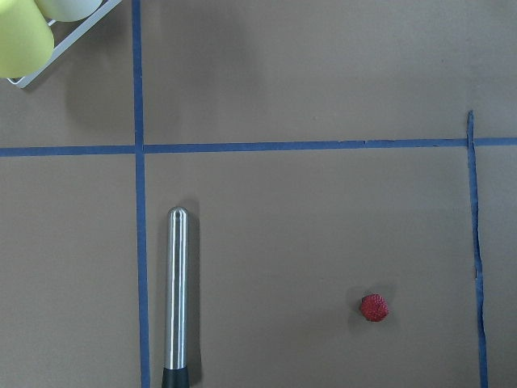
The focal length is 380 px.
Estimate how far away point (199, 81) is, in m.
0.437
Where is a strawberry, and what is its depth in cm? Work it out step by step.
Location: (372, 306)
Opposite edges: (361, 314), (386, 301)
Apparent size = sqrt((386 - 361)^2 + (314 - 301)^2) = 28 px
Real size: about 3.1 cm
Depth = focal length * real size / apparent size = 380 * 3.1 / 28 = 42.1 cm
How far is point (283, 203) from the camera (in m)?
0.440
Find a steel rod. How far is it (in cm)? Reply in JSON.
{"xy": [175, 300], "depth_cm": 40.8}
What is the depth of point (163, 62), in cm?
43.4
